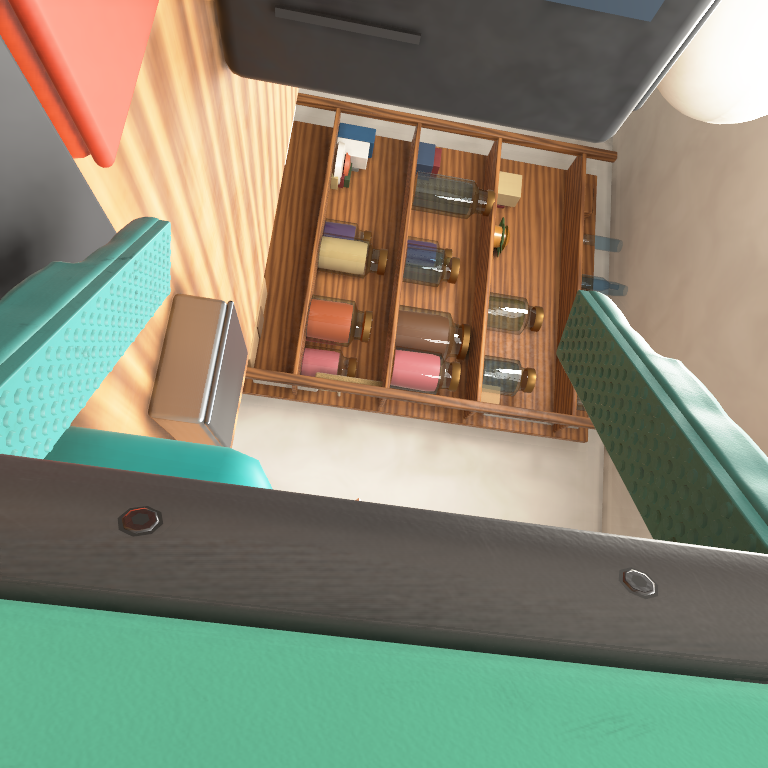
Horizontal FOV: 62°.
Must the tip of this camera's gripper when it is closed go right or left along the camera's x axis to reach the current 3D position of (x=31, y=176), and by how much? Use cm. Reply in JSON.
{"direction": "left", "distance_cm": 9.0}

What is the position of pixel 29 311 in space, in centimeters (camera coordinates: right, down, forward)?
(-7.2, -1.5, 12.9)

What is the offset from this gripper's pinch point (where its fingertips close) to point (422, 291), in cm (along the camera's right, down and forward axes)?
(26.9, -60.8, 419.0)

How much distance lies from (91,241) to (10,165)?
0.187 feet

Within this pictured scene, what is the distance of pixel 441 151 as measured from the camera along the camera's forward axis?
14.807 feet

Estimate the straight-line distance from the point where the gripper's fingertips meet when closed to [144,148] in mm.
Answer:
332

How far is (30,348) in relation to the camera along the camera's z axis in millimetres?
119

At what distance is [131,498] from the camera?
0.074 metres

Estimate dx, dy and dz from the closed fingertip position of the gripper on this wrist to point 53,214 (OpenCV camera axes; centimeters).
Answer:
(-9.3, -1.9, -2.1)

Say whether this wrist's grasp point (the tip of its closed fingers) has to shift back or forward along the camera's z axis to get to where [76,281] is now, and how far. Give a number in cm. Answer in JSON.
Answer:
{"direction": "back", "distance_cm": 6.2}

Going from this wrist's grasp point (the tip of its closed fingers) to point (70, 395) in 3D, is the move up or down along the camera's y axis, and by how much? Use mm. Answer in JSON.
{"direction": "down", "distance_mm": 33}

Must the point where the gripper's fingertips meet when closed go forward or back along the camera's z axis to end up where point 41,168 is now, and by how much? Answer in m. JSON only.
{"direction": "back", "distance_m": 0.032}

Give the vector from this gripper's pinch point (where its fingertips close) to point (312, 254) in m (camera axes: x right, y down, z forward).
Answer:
(-0.448, -0.787, 3.819)

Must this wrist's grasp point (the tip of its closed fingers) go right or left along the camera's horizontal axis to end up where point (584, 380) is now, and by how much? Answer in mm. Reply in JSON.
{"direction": "right", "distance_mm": 63}

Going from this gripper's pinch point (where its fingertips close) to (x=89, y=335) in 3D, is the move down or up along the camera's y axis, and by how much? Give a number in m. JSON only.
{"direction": "down", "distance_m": 0.019}

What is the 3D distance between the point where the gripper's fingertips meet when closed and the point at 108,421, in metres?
0.332

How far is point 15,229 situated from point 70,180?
1.36 inches

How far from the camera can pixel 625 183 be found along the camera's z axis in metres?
4.768

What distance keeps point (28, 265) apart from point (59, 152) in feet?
0.115

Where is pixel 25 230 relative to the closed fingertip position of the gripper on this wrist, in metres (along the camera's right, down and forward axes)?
(-0.092, -0.011, -0.036)
